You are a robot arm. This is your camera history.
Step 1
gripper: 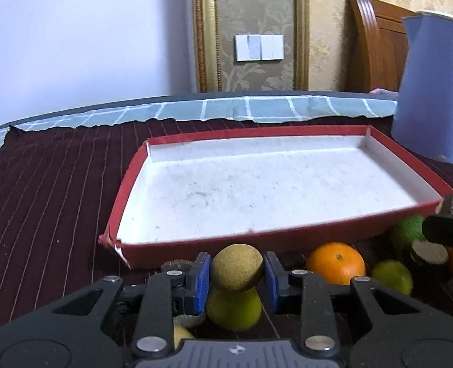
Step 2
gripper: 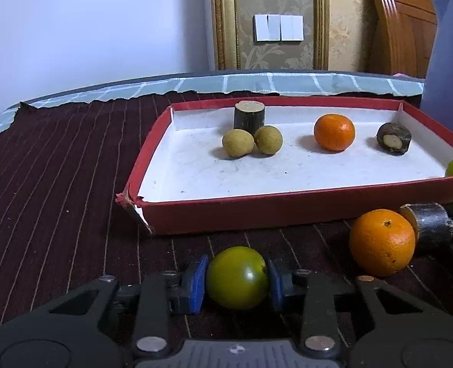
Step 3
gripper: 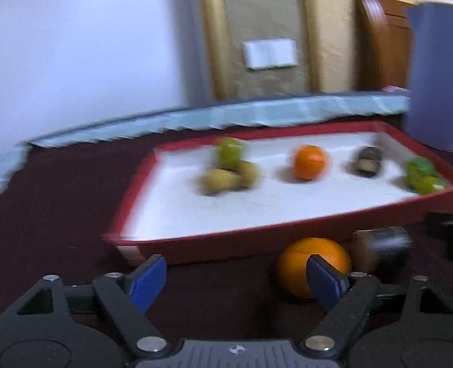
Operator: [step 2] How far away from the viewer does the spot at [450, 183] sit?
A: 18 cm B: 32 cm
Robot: A
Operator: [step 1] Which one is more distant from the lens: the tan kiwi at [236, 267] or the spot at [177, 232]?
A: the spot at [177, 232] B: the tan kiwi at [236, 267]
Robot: A
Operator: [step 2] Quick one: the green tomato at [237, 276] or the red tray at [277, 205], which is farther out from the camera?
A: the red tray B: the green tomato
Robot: A
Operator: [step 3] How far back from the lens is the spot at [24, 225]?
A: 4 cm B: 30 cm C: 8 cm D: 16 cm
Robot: B
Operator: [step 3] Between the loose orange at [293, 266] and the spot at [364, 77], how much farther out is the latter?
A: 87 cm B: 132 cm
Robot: A
